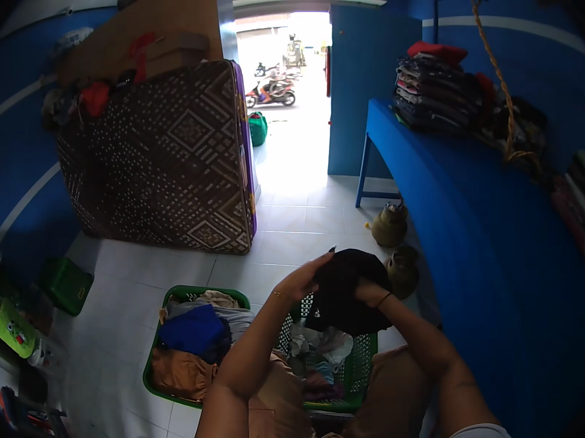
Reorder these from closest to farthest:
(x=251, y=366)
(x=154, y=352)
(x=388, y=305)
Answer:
(x=251, y=366) → (x=388, y=305) → (x=154, y=352)

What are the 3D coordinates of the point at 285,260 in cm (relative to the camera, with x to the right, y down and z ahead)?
(-4.5, 26.4, 143.8)

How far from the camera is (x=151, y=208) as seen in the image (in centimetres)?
132.5

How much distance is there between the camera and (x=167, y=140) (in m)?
1.085

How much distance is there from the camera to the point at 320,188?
6.618ft

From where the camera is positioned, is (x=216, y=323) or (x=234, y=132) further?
(x=234, y=132)

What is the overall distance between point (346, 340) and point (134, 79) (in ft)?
6.150

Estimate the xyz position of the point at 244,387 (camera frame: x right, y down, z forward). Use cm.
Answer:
(-7.3, 26.5, 27.5)

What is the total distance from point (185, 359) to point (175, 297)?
0.367 meters

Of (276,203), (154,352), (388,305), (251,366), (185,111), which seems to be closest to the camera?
(251,366)

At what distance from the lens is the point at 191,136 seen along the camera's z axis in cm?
106.2

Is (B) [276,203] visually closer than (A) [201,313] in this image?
No

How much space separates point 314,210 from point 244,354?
1518 mm

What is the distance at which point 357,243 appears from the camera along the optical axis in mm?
1501

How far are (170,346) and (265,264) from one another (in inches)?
31.98

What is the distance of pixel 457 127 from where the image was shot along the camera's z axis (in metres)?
0.740

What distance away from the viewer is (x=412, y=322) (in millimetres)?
348

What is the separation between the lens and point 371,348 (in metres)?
0.774

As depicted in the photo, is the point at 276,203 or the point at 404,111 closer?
the point at 404,111

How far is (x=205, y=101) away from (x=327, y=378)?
1.454 m

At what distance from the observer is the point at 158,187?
1244 millimetres

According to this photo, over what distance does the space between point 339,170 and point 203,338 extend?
5.693ft

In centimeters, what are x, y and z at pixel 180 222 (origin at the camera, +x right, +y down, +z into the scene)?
(-72.1, 2.4, 133.7)
